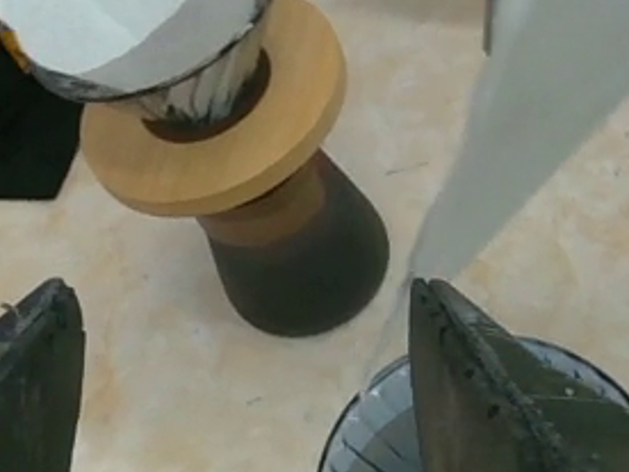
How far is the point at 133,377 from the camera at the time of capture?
1.721 ft

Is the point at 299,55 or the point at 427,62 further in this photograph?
the point at 427,62

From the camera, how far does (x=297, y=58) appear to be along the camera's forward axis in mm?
411

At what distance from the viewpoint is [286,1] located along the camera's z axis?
17.09 inches

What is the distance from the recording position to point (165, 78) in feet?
1.145

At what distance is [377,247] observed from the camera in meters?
0.504

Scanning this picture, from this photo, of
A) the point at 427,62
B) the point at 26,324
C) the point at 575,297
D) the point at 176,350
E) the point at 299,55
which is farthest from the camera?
the point at 427,62

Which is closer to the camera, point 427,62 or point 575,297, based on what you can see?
point 575,297

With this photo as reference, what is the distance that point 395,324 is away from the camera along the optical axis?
19.45 inches

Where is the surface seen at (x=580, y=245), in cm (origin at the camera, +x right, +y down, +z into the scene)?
(12.8, 0.4, 48.9)

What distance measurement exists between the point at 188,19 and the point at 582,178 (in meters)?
0.250

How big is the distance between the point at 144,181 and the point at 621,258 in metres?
0.230

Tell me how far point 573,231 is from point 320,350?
13.7cm

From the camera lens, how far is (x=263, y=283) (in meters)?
0.478

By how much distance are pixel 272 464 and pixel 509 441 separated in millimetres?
389

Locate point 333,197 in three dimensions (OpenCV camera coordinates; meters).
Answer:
(0.008, -0.019, 0.466)

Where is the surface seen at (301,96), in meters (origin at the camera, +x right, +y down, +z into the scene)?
(-0.006, -0.057, 0.397)

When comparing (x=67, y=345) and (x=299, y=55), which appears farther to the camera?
(x=299, y=55)

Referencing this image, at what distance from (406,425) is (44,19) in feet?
0.667

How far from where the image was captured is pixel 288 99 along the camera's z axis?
400 mm

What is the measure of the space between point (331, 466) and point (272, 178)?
5.23 inches

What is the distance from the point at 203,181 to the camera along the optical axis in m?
0.389

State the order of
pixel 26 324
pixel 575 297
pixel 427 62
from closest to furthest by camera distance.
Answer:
pixel 26 324, pixel 575 297, pixel 427 62
